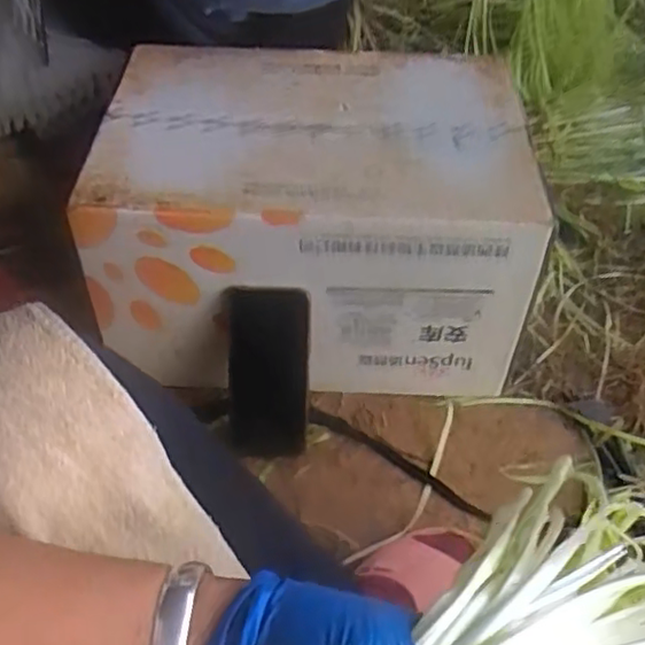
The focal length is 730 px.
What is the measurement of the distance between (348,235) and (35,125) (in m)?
0.601

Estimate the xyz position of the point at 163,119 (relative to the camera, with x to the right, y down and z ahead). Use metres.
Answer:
(-0.161, -0.202, 0.772)

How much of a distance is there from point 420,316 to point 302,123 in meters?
0.239

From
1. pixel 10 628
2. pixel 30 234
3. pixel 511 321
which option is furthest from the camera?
pixel 30 234

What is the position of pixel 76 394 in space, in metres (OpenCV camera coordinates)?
(-0.101, 0.030, 0.298)

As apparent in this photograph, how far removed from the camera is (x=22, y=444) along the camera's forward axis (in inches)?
11.05

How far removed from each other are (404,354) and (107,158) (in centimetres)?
35.3

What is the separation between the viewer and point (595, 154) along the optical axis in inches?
40.89

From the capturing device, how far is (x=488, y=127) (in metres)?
0.770

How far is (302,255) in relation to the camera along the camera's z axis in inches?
27.11

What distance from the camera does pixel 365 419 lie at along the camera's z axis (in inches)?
31.80

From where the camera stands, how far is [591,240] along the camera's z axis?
1.000 metres

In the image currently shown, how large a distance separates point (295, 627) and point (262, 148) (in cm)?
59.8

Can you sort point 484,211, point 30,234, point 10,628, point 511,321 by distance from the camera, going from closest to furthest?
1. point 10,628
2. point 484,211
3. point 511,321
4. point 30,234

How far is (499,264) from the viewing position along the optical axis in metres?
0.691

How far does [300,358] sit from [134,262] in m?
0.188

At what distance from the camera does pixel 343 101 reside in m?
0.816

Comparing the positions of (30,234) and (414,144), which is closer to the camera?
(414,144)

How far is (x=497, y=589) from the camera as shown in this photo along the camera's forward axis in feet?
0.854

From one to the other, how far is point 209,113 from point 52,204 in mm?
360

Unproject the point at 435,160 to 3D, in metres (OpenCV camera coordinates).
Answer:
(0.111, -0.156, 0.748)

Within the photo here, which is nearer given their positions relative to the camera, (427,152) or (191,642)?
(191,642)
